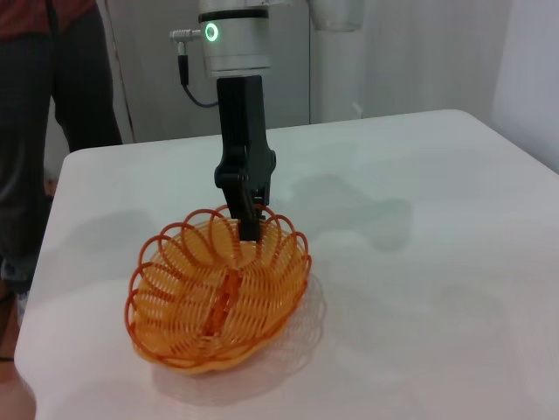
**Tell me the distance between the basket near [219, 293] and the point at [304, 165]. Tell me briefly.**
Estimated: 29.8 cm.

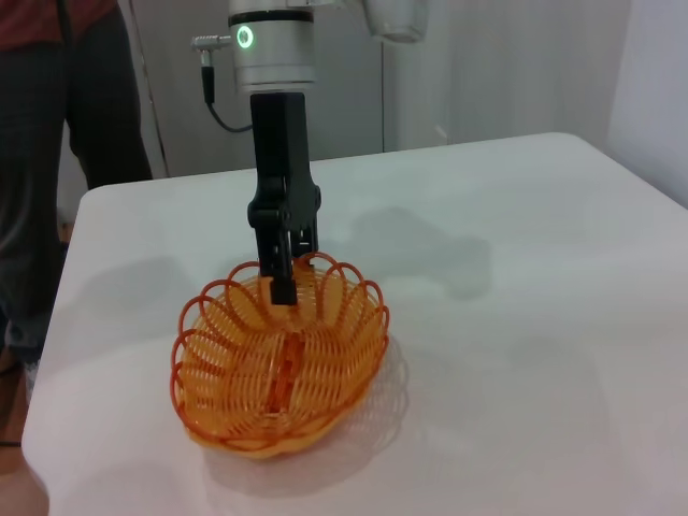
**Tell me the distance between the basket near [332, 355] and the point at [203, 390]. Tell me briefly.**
Estimated: 8.7 cm.

